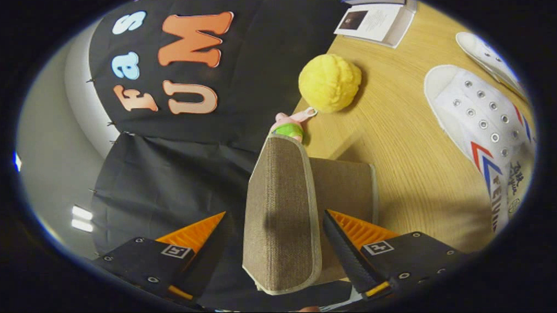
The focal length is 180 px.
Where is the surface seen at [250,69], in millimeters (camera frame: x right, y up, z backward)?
(-121, 424, -674)

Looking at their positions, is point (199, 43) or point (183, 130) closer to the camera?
point (199, 43)

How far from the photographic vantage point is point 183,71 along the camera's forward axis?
2.123ft

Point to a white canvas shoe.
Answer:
[479,129]

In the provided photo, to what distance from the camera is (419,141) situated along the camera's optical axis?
0.160m

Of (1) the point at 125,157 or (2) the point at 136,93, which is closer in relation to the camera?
(2) the point at 136,93

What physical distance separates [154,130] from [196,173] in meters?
0.451

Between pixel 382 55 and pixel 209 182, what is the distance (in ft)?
3.622

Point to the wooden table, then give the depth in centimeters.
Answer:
(403, 161), 18.1 centimeters

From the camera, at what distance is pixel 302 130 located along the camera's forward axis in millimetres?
546

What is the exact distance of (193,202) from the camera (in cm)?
94.7

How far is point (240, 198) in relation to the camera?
107.5cm

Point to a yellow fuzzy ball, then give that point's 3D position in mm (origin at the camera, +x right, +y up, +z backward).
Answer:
(329, 82), at (91, 148, -282)

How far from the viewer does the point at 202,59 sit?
1.985 ft

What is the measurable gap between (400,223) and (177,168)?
45.61 inches

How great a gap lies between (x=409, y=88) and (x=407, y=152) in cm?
10.4

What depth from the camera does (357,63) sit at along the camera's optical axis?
32.1 centimetres

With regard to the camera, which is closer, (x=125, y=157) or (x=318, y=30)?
(x=318, y=30)

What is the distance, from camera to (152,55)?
0.524 metres

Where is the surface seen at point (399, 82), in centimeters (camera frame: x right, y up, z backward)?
(18.0, 12.4, -19.9)

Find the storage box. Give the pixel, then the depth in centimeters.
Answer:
(345, 189), 20.4 centimeters
